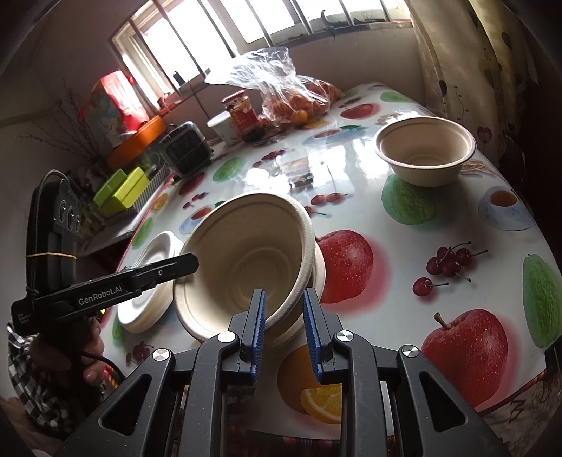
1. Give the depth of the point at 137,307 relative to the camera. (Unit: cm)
I'd estimate 27.5 centimeters.
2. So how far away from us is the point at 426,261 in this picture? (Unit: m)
It's about 0.164 meters away.
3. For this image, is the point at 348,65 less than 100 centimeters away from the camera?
yes
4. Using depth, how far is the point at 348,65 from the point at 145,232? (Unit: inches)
The distance is about 30.5 inches.
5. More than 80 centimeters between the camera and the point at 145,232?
no
